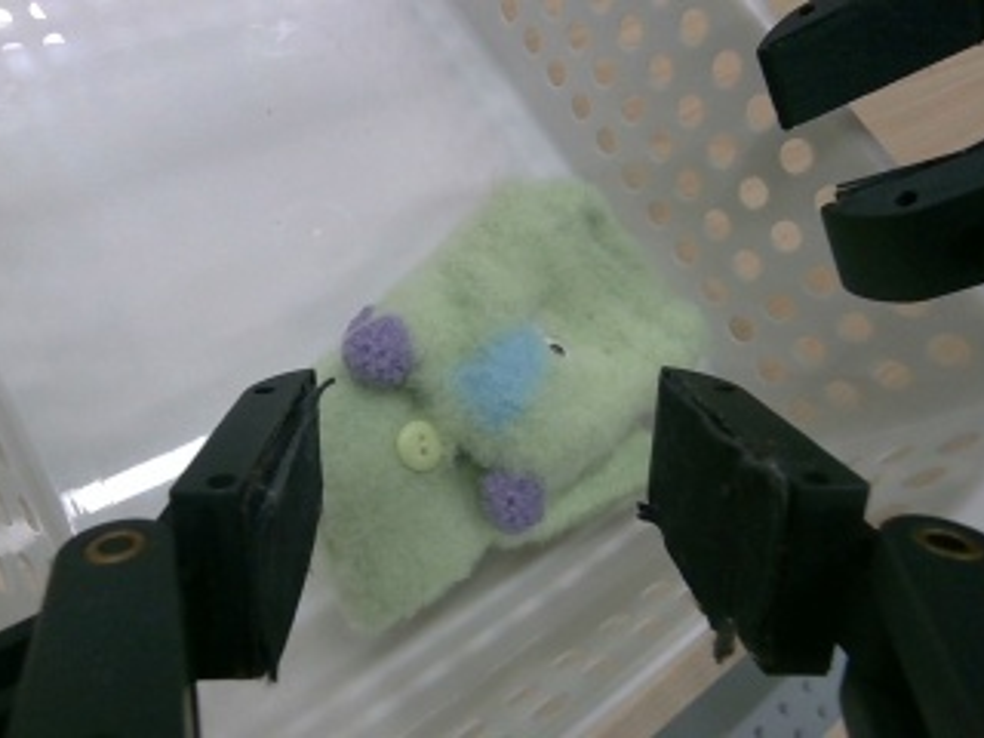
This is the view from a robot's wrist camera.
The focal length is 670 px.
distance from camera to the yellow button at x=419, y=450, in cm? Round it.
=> roughly 15 cm
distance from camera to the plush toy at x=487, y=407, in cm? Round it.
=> roughly 15 cm
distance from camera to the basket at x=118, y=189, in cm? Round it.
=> roughly 20 cm
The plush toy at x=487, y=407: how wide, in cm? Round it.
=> roughly 7 cm
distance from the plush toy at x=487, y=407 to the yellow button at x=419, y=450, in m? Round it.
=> roughly 0.02 m
